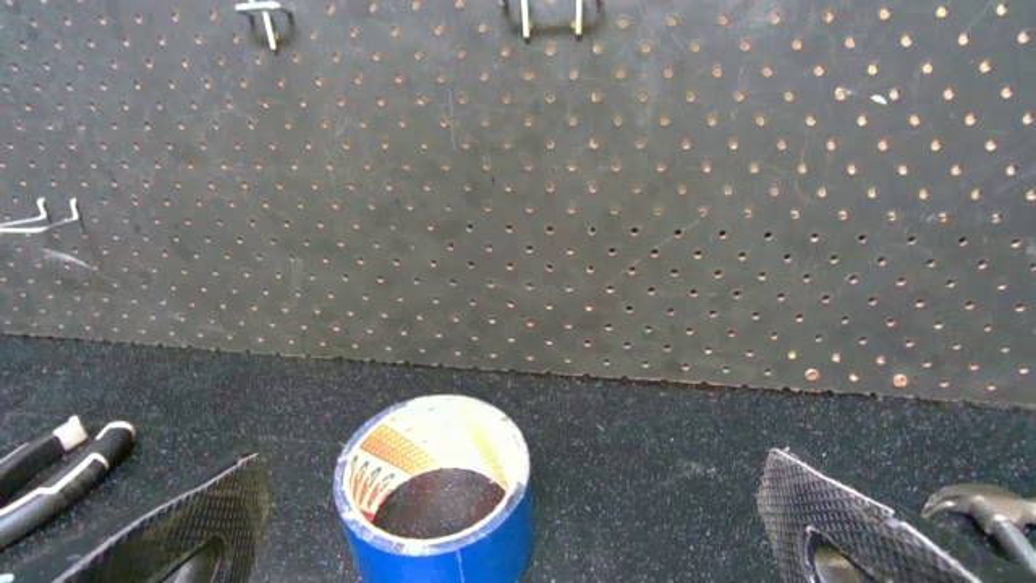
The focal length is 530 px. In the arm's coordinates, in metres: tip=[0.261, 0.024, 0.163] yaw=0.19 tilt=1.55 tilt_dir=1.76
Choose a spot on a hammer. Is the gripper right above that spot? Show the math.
Hammer: at (1001, 510)
Where the gripper would land: below the image
Error right in the image ≈ 0.211 m
Error up in the image ≈ 0.091 m
Image right, in the arm's axes = (cos(yaw), sin(yaw)) = (cos(0.19), sin(0.19)) = (0.982, 0.189)
Image up, in the arm's axes = (-sin(yaw), cos(yaw)) = (-0.189, 0.982)
Move = error right × image right + error up × image up = 0.211 × (0.982, 0.189) + 0.091 × (-0.189, 0.982) = (0.190, 0.129) m
Goal = tip + move = (0.261, 0.024) + (0.190, 0.129) = (0.451, 0.153) m
Distance to move = √(0.190² + 0.129²) = 0.230 m
Lined up (within 0.02 m)? 0.230 ≥ 0.02, so no
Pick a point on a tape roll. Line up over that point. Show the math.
Tape roll: at (437, 434)
Where the gripper would land: below the image
Error right in the image ≈ -0.048 m
Error up in the image ≈ 0.136 m
Image right, in the arm's axes = (cos(yaw), sin(yaw)) = (cos(0.19), sin(0.19)) = (0.982, 0.189)
Image up, in the arm's axes = (-sin(yaw), cos(yaw)) = (-0.189, 0.982)
Move = error right × image right + error up × image up = -0.048 × (0.982, 0.189) + 0.136 × (-0.189, 0.982) = (-0.073, 0.124) m
Goal = tip + move = (0.261, 0.024) + (-0.073, 0.124) = (0.188, 0.148) m
Distance to move = √((-0.073)² + 0.124²) = 0.144 m
Lined up before the move (within 0.02 m)? 0.144 ≥ 0.02, so no
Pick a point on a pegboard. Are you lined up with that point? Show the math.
Pegboard: at (700, 195)
Where the gripper would land: below the image
Error right in the image ≈ 0.100 m
Error up in the image ≈ 0.221 m
Image right, in the arm's axes = (cos(yaw), sin(yaw)) = (cos(0.19), sin(0.19)) = (0.982, 0.189)
Image up, in the arm's axes = (-sin(yaw), cos(yaw)) = (-0.189, 0.982)
Move = error right × image right + error up × image up = 0.100 × (0.982, 0.189) + 0.221 × (-0.189, 0.982) = (0.056, 0.236) m
Goal = tip + move = (0.261, 0.024) + (0.056, 0.236) = (0.317, 0.260) m
Distance to move = √(0.056² + 0.236²) = 0.243 m
Lined up (within 0.02 m)? 0.243 ≥ 0.02, so no
